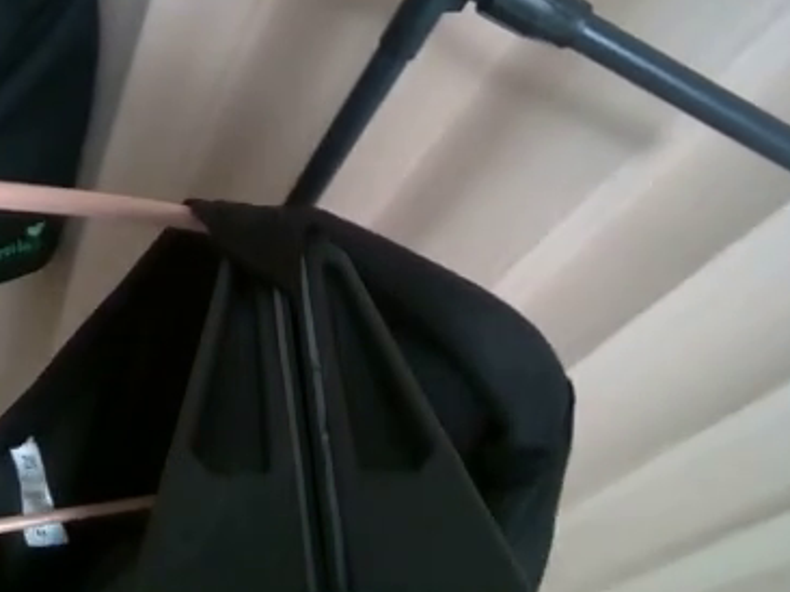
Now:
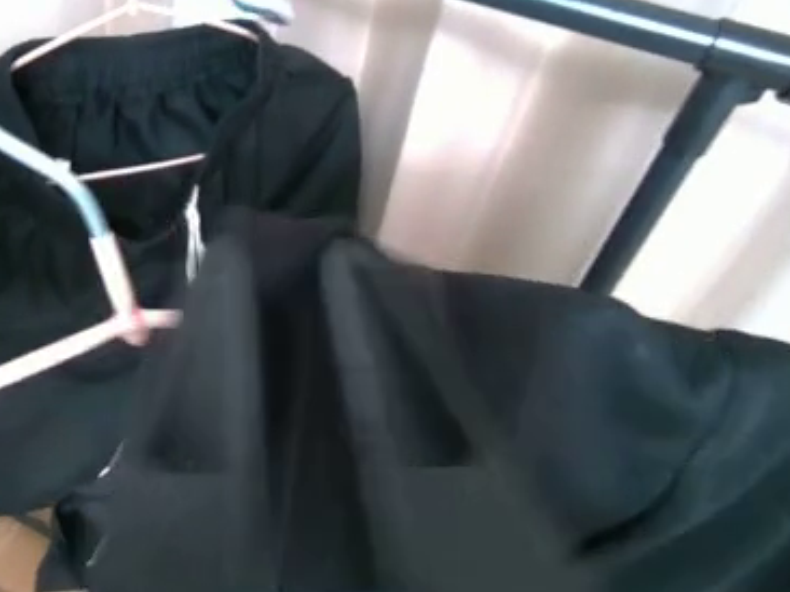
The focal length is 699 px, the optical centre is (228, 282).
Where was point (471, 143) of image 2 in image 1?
[212, 35]
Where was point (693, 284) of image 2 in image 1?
[397, 197]
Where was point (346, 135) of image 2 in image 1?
[82, 7]
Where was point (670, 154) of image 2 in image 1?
[385, 55]
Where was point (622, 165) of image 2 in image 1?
[348, 76]
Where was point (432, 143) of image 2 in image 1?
[173, 29]
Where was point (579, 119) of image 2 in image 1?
[314, 24]
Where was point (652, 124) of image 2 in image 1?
[377, 37]
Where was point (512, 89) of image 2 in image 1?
out of view
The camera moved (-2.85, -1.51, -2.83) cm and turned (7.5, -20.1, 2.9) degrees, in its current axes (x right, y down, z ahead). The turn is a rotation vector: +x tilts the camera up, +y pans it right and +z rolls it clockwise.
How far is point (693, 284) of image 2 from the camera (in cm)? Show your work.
Match in image 1: (397, 197)
Lens distortion: too large to triangulate
Depth ≈ 62.9 cm
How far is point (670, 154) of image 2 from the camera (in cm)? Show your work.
Match in image 1: (385, 55)
Lens distortion: small
Corrected for the turn = (385, 55) rotated by (-7.5, 20.1, -2.9) degrees = (654, 112)
Shift in y = 112 - 154 = -42 px
Pixels from centre = 112 - 282 = -170 px
Depth = (focal length * move down - pixels from centre * move ahead) / shift = (699 * (-1.51) - (-170) * (-2.83)) / (-42) = (-1055.49 - 481.1) / (-42) = -1536.59 / (-42) = 36.6 cm
